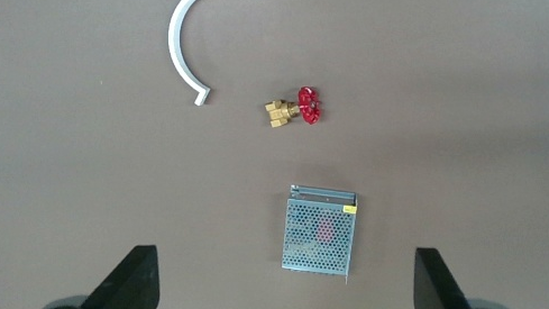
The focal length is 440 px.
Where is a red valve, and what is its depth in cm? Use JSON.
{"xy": [308, 101], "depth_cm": 59.0}
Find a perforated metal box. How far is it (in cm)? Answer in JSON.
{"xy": [321, 214], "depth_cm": 62.2}
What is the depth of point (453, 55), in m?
0.607
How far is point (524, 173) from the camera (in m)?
0.632
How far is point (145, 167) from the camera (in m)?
0.664
